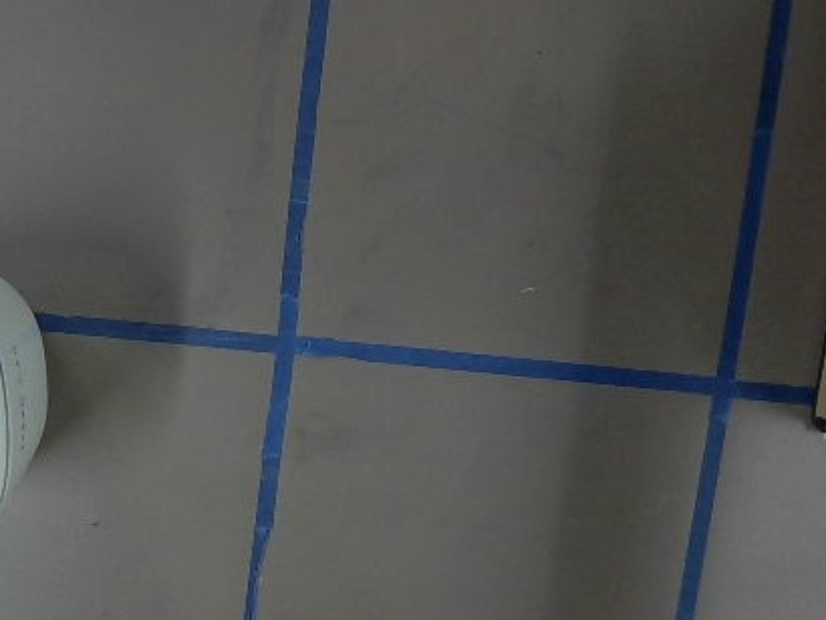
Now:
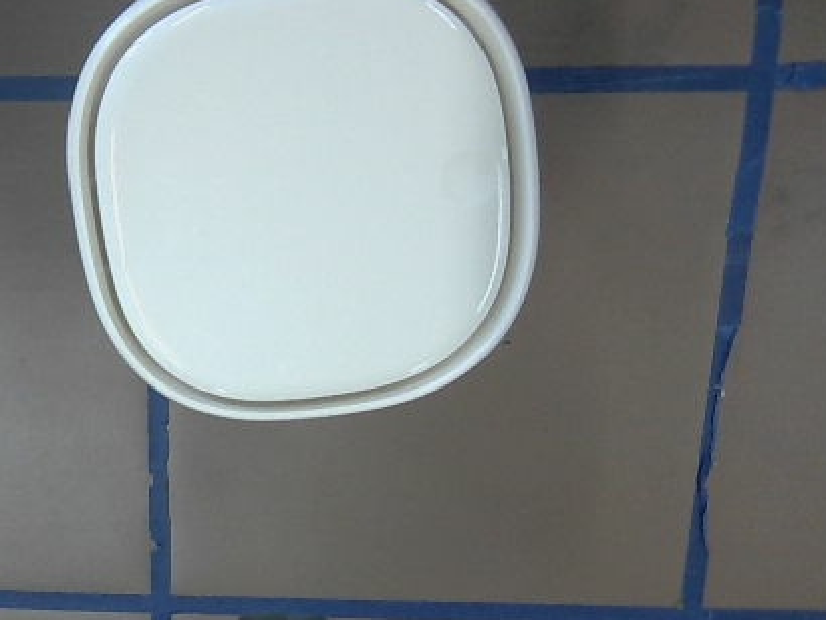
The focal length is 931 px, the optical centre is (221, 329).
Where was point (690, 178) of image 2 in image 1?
[233, 412]
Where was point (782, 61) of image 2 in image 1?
[300, 334]
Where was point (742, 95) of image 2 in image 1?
[271, 356]
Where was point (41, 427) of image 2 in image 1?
out of view
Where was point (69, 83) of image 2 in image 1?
out of view
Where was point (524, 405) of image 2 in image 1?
[108, 575]
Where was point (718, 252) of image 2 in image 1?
[254, 470]
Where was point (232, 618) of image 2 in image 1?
out of view
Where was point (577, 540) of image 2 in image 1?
out of view
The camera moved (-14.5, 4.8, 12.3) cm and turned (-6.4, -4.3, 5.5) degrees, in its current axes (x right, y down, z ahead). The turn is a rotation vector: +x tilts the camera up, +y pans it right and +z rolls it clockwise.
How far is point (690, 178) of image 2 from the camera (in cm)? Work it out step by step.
Match in image 1: (233, 412)
Lens distortion: small
With the camera's turn undone = (233, 412) rotated by (6.4, 4.3, -5.5) degrees = (306, 303)
Parallax in x = 306 − 690 = -384 px
Pixels from centre = 306 − 221 = 85 px
Depth = (focal length × move right − pixels from centre × move ahead) ÷ parallax = (931 × (-14.5) − 85 × 12.3) ÷ (-384) = (-13499.5 − 1045.5) ÷ (-384) = -14545 ÷ (-384) = 37.9 cm
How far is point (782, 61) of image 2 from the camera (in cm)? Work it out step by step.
Match in image 1: (300, 334)
Lens distortion: small
With the camera's turn undone = (300, 334) rotated by (6.4, 4.3, -5.5) degrees = (367, 218)
Parallax in x = 367 − 782 = -415 px
Pixels from centre = 367 − 221 = 146 px
Depth = (focal length × move right − pixels from centre × move ahead) ÷ parallax = (931 × (-14.5) − 146 × 12.3) ÷ (-415) = (-13499.5 − 1795.8) ÷ (-415) = -15295.3 ÷ (-415) = 36.9 cm
